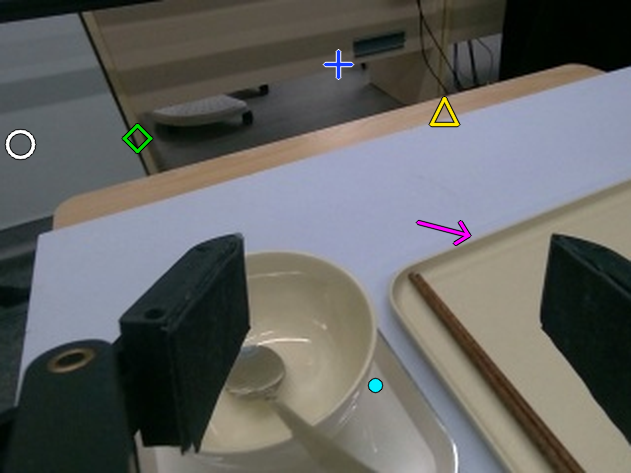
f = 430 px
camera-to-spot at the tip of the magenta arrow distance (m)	0.35
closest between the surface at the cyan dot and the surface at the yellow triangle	surface at the cyan dot
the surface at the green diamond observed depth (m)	1.39
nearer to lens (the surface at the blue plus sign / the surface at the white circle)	surface at the white circle
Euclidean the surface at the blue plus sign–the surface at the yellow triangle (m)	1.04
